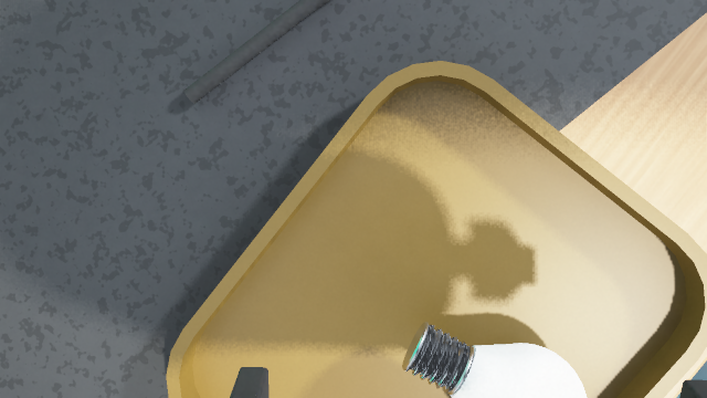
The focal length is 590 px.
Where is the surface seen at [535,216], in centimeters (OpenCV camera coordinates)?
(6.0, 0.6, 19.7)

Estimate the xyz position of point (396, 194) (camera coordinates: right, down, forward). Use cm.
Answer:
(1.4, -0.2, 20.1)

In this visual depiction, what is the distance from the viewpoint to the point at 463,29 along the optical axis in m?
0.199

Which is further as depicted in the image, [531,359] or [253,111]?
[253,111]

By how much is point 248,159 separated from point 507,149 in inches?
3.49

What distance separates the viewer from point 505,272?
7.84 inches

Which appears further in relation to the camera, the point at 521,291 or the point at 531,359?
the point at 521,291

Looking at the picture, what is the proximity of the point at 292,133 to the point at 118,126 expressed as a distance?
0.206 ft

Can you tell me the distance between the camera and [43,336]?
219 millimetres

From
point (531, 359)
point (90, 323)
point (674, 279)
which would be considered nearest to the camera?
point (531, 359)

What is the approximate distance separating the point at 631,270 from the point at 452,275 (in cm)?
5.8

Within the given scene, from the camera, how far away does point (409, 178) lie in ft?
0.657

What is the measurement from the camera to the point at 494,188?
0.649 feet

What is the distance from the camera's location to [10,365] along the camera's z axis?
0.221m

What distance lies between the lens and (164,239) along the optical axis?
212mm

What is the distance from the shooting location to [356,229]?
20.3 cm

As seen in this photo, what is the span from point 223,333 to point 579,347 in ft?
0.399

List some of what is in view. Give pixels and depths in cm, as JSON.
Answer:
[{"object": "tray", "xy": [451, 255], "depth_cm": 20.0}, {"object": "bulb", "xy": [489, 368], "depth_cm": 17.4}]
